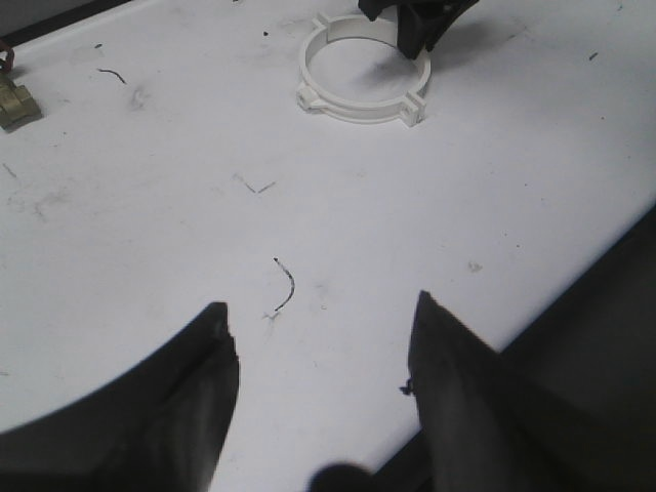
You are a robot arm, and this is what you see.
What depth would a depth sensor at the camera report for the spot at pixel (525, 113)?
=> Maybe 47.0 centimeters.
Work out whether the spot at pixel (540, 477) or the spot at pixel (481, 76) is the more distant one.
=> That would be the spot at pixel (481, 76).
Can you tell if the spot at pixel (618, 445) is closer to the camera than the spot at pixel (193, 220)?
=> yes
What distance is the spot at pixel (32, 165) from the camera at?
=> The depth is 41.2 centimeters.
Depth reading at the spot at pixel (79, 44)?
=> It's 49.0 centimeters away.
